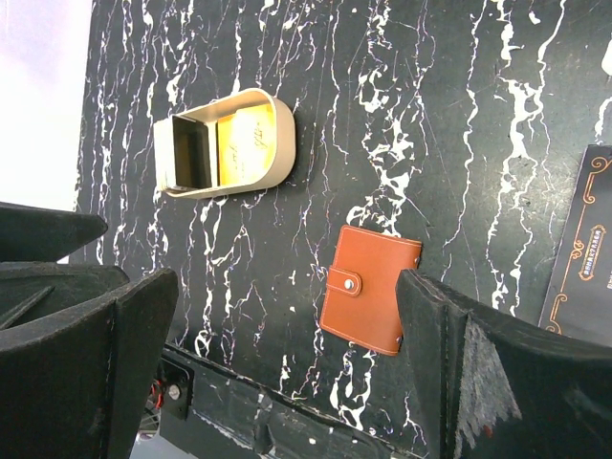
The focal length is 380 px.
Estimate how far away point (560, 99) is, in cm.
28.0
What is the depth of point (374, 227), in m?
0.359
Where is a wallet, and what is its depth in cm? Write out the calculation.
Position in the image: (360, 313)
Edge pixels: (356, 343), (381, 234)
Size in the image = √((381 − 356)² + (343 − 234)²) = 112 px
Physical size ≈ 10.3 cm
Distance = focal length × physical size ÷ size in the image = 380 × 10.3 ÷ 112 = 34.9 cm
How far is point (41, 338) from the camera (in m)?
0.077
